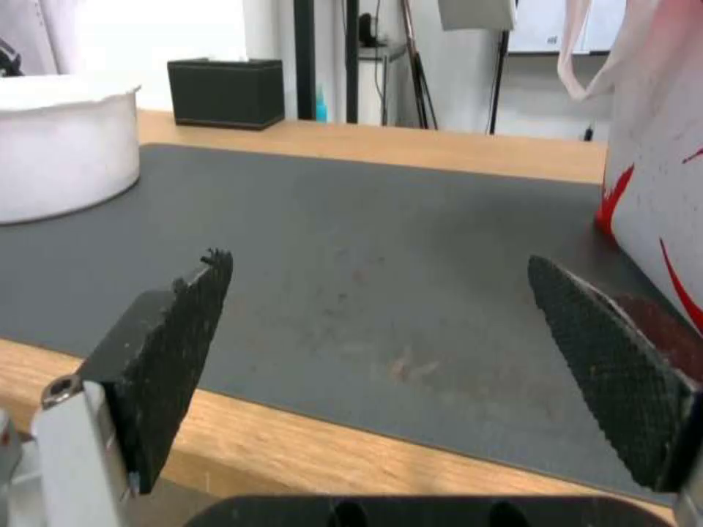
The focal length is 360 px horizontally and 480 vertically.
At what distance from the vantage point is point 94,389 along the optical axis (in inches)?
2.71

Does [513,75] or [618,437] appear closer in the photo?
[618,437]

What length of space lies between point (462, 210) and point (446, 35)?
8.354ft

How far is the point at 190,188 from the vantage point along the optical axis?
0.453 meters

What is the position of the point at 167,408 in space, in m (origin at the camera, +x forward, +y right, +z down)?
(0.084, -0.044, 0.026)

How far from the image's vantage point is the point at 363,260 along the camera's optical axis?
32.0cm

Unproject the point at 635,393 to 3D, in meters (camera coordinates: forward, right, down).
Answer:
(0.081, 0.066, 0.023)

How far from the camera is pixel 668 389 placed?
7.3cm

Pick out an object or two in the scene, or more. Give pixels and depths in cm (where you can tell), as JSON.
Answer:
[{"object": "bag", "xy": [660, 147]}, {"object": "mat", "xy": [330, 220], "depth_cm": 38.3}]

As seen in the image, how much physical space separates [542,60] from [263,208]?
107.76 inches

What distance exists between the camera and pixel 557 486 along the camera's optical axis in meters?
0.169

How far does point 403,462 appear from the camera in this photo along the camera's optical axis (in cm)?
18.0

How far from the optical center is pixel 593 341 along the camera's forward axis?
9.5 cm

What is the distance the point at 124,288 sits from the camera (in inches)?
11.35

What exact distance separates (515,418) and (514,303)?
9.3 cm

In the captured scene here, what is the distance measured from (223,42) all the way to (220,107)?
156mm

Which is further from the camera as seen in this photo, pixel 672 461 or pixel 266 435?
pixel 266 435
